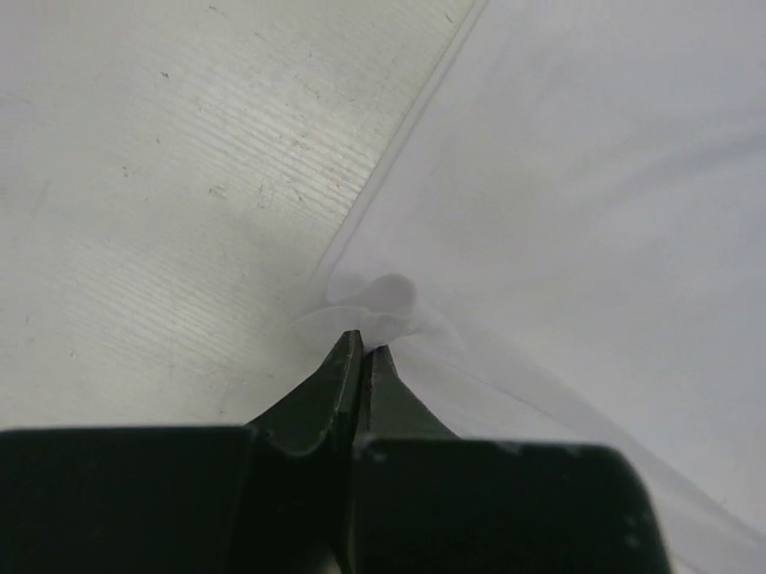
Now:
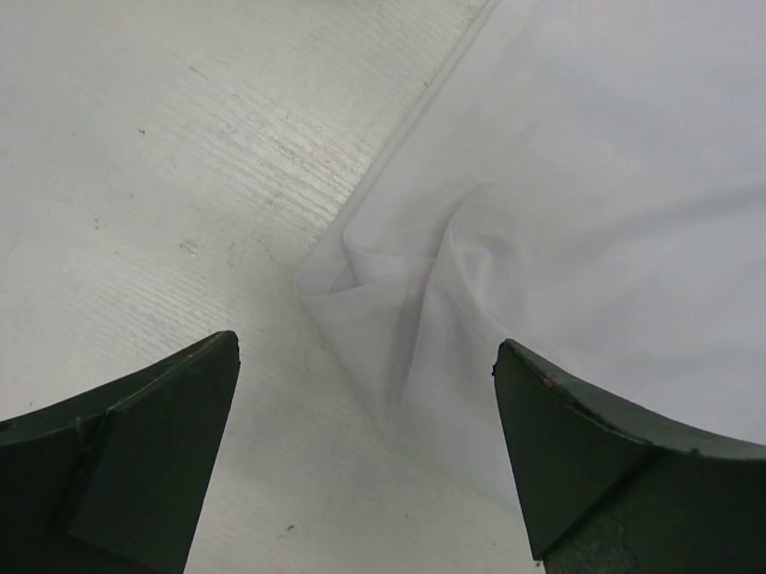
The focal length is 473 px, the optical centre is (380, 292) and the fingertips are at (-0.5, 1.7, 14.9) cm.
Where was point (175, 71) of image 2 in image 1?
[195, 9]
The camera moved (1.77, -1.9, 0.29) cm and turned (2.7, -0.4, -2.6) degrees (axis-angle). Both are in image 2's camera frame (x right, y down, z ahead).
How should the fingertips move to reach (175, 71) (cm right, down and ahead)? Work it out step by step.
In image 1: (195, 9)
Lens distortion: small
Corrected for the turn = (195, 9) rotated by (-2.7, 0.4, 2.6) degrees = (216, 31)
Disparity in x = 216 - 175 = 41 px
Pixels from centre = 216 - 380 = -164 px
Depth = (focal length × move right - pixels from centre × move ahead) / disparity = (473 × 1.77 - (-164) × 0.29) / 41 = (837.21 - (-47.56)) / 41 = 884.77 / 41 = 21.6 cm
Right of the camera ≈ -9.5 cm
Down from the camera ≈ -10.3 cm
Offset = (right, down, depth) - fingertips = (-9.5, -10.3, 21.6) - (-0.5, 1.7, 14.9) = (-9.0, -12.0, 6.7) cm
Is that point where the fingertips would close? no
